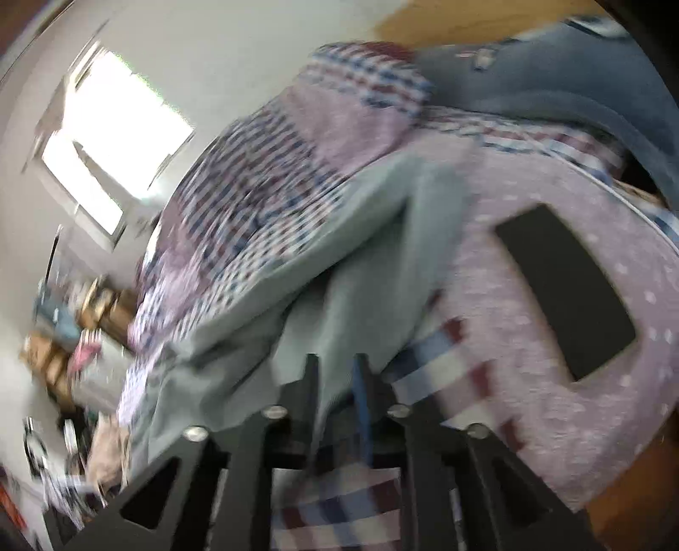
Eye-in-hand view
the depth at pixel (458, 472)? Answer in a sentence.
From the viewpoint of this photo, pixel (458, 472) is 5.8 cm away.
Which of the two, pixel (275, 250) or pixel (180, 139), is further from the camera? Answer in a sentence.
Of pixel (275, 250) and pixel (180, 139), the one farther from the camera is pixel (180, 139).
I need the actual distance from pixel (273, 155) to pixel (128, 215), not the on-screen one. Answer in a sentence.
As the crow flies, pixel (273, 155) to pixel (128, 215) is 97.2 cm.
Compare the depth of pixel (128, 215) and pixel (463, 184). Which is farther? Answer in a sentence.
Between pixel (128, 215) and pixel (463, 184), the more distant from the lens is pixel (128, 215).
